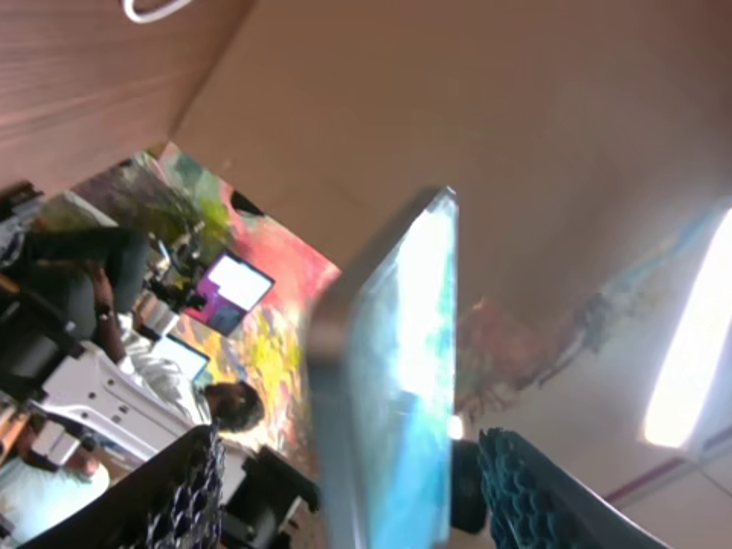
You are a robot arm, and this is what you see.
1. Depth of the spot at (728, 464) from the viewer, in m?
Approximately 2.358 metres.
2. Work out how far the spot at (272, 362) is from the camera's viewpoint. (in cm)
Approximately 302.0 centimetres.
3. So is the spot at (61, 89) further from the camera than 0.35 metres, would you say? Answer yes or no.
Yes.
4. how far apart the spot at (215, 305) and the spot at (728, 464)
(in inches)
Approximately 104.9 inches.
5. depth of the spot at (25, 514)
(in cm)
Approximately 202.5 centimetres.
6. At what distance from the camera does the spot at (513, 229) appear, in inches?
Approximately 35.0 inches.
